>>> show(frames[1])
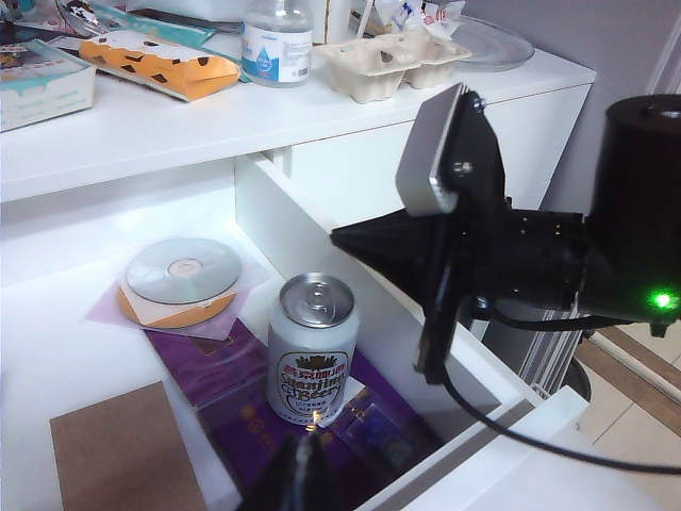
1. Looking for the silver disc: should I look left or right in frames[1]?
left
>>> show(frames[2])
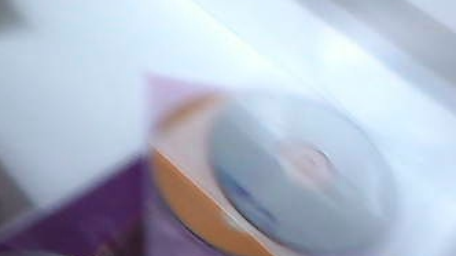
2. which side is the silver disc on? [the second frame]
right
